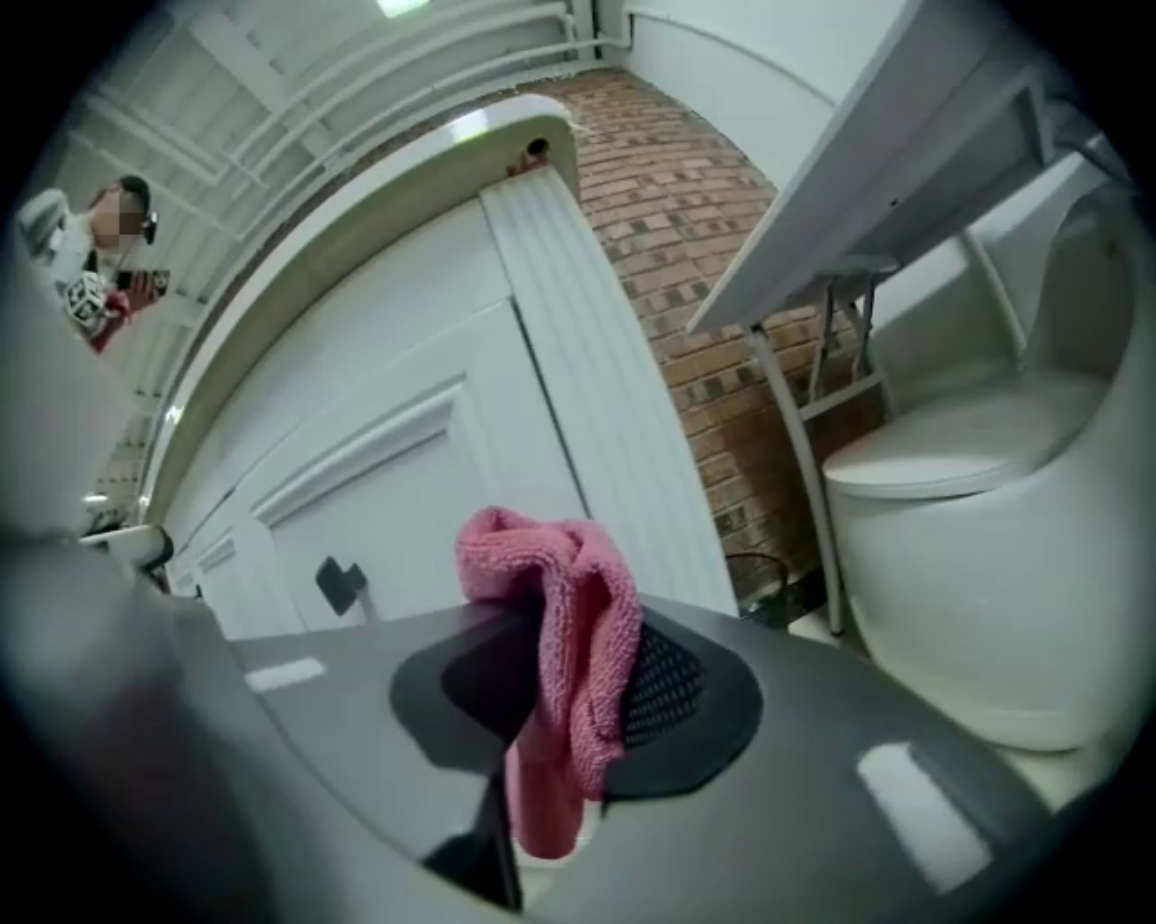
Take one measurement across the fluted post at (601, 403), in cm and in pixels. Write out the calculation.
Real span ~ 4.8 cm
Edges: (558, 419), (664, 382)
Apparent span = sqrt((664 - 558)**2 + (419 - 382)**2) = 112 px
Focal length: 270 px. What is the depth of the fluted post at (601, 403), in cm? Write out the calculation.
Distance from the camera = focal length * real span / apparent span = 270 * 4.8 / 112 = 11.6 cm
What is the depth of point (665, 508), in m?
0.112
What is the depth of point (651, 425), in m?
0.113
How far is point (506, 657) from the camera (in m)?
0.067
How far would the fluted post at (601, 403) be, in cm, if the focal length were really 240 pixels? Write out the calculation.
Distance from the camera = focal length * real span / apparent span = 240 * 4.8 / 112 = 10.3 cm
